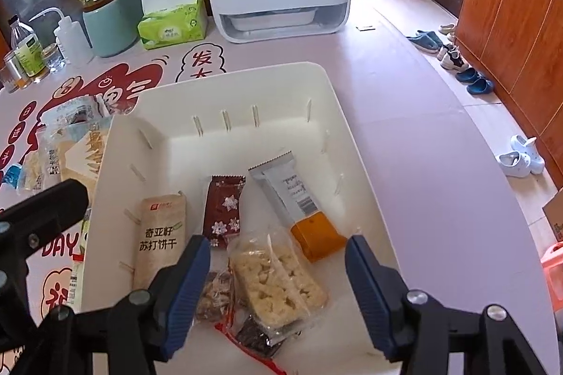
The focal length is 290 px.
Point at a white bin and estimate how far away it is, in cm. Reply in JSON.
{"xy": [229, 82], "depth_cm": 31.4}
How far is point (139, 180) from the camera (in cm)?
31.2
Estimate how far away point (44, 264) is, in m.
0.267
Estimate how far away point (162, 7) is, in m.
0.493
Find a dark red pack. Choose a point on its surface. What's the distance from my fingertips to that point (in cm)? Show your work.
Where the fingertips would meet: pixel (279, 244), depth ≈ 12.9 cm
Dark red pack: pixel (224, 209), depth ≈ 28.8 cm
Ahead = object depth - fingertip depth = 28.8 - 12.9 = 15.9 cm
Right of the fingertips ≈ -5.4 cm
Down from the fingertips ≈ 0.8 cm
Distance = √(ahead² + right² + down²) = √(15.9² + (-5.4)² + 0.8²) = 16.8 cm
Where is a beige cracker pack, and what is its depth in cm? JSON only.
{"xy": [161, 237], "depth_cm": 27.1}
